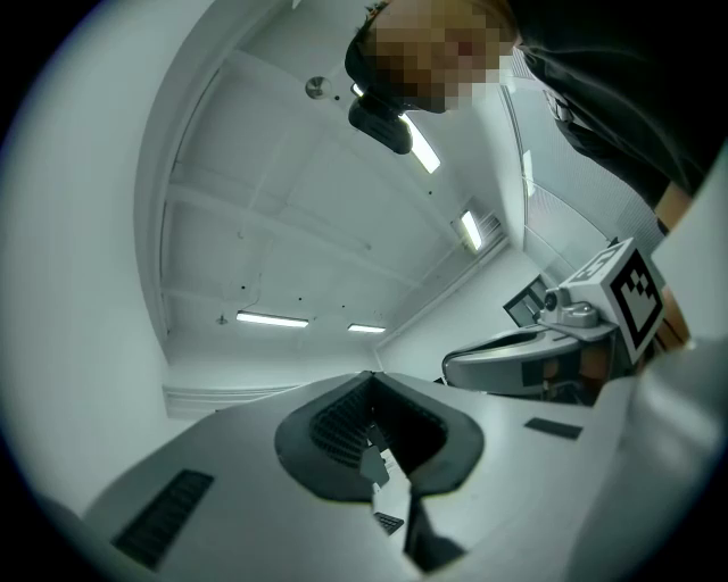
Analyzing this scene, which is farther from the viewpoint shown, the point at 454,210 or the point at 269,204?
the point at 454,210

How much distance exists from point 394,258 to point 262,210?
2559mm

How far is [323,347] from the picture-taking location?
4.39m

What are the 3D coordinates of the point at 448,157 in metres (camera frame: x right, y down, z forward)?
(1.368, -2.269, 2.303)

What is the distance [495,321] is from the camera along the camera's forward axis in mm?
3449

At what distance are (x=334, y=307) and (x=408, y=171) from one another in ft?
10.14

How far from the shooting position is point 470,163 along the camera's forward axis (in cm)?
212.3

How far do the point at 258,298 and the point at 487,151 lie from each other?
425.4 cm

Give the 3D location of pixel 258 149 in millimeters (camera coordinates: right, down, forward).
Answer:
(-1188, -1583, 1399)

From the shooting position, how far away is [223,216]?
1.70 metres

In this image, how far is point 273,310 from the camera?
3.25m

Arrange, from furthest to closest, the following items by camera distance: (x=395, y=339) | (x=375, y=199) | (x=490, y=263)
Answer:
(x=395, y=339), (x=490, y=263), (x=375, y=199)

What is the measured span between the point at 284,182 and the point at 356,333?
4.31 metres

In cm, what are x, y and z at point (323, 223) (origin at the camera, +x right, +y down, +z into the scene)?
(-63.9, -103.2, 242.8)

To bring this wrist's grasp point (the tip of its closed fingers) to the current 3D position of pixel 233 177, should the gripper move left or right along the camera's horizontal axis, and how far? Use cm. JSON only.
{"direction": "left", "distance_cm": 152.4}

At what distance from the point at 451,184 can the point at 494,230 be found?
1.55 metres

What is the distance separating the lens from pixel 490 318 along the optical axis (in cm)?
352.9

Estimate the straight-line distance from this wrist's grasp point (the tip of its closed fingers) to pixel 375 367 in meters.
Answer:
5.35

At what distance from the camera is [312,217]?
90.16 inches

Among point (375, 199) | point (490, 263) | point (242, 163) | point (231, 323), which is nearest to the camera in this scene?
point (242, 163)

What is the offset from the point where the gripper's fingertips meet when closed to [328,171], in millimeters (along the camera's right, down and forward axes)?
(-498, -1605, 1804)

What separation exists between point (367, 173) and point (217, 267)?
259.0 centimetres

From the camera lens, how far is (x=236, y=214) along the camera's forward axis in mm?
1676

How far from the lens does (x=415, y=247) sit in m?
3.57

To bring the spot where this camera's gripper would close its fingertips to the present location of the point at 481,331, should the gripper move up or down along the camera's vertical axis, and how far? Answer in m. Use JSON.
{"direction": "down", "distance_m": 0.856}

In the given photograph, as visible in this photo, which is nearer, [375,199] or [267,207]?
[267,207]

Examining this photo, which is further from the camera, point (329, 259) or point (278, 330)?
point (278, 330)
